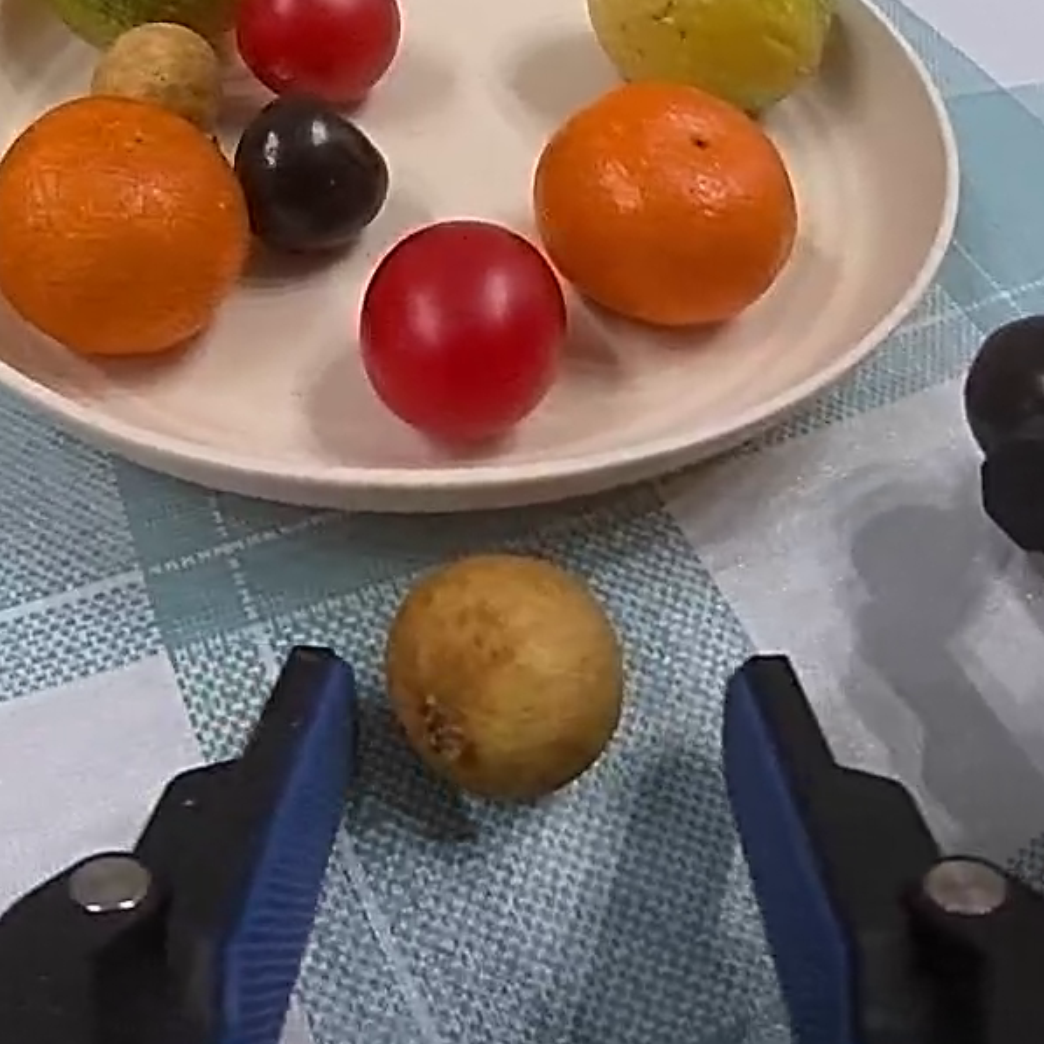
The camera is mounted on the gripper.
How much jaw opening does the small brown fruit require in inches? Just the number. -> 1.3
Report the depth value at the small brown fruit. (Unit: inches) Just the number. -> 5.3
